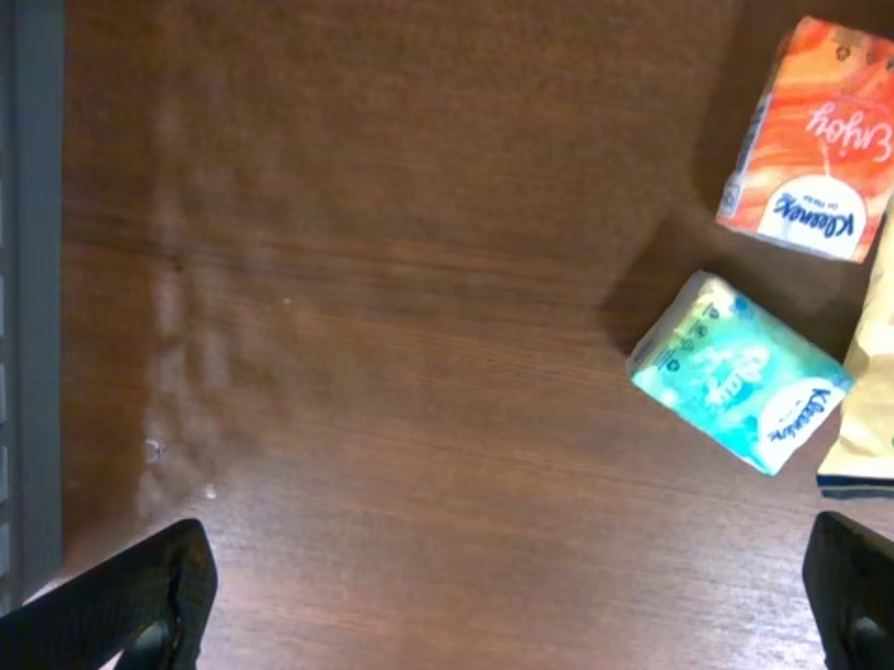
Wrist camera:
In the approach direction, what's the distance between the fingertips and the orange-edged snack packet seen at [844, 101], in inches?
6.1 in
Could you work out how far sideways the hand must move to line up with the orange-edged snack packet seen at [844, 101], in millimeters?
Right 116 mm
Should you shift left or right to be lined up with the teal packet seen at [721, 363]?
Right
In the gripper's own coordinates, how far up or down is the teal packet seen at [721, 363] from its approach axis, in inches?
Down 1.6 in
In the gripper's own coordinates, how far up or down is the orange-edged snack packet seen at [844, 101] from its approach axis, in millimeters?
Up 54 mm
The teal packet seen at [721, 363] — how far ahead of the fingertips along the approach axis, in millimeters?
137 mm
